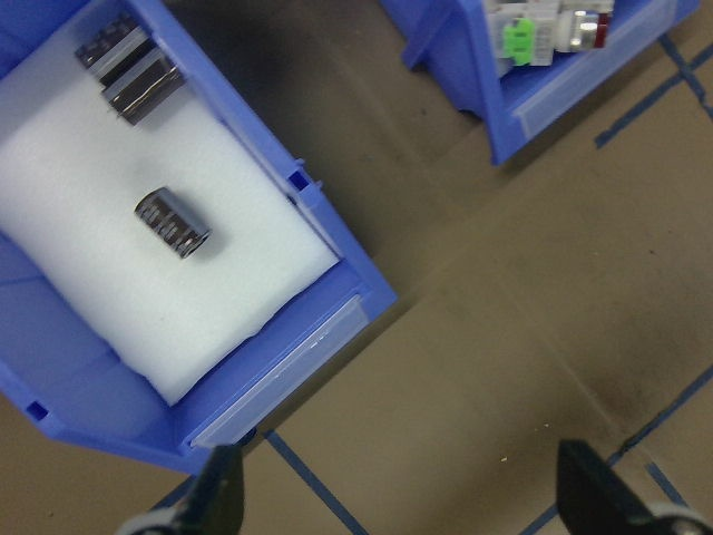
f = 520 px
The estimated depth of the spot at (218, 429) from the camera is 34.3cm.
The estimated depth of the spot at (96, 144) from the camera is 37.0cm.
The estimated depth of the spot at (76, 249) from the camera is 37.3cm.
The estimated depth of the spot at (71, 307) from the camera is 37.3cm.
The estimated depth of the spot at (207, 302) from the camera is 38.2cm.
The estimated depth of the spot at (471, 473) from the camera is 46.0cm.
